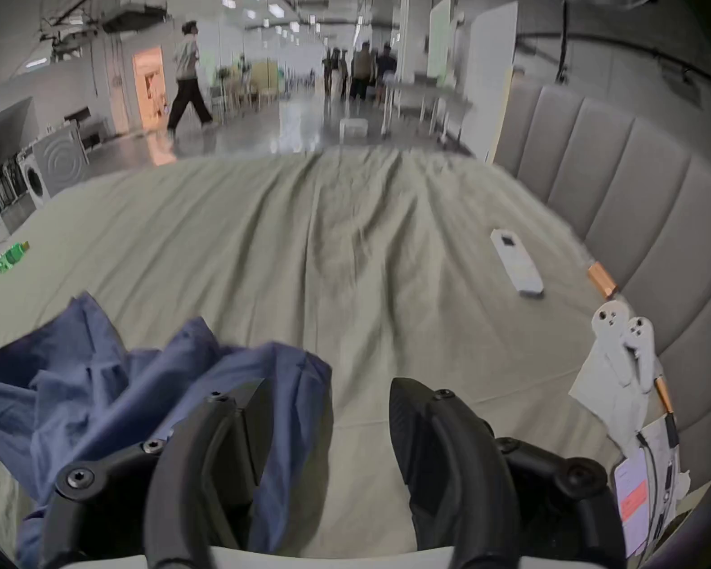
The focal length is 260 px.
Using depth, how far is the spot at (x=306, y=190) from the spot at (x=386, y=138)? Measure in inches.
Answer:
108.9 in
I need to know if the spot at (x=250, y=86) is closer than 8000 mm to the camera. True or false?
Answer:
True
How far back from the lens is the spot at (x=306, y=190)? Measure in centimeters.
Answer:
50.2 cm
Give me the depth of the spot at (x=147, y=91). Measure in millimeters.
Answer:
3828 mm
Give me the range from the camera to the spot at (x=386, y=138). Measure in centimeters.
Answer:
273.9 cm
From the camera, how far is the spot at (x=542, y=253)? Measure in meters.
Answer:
0.410 m
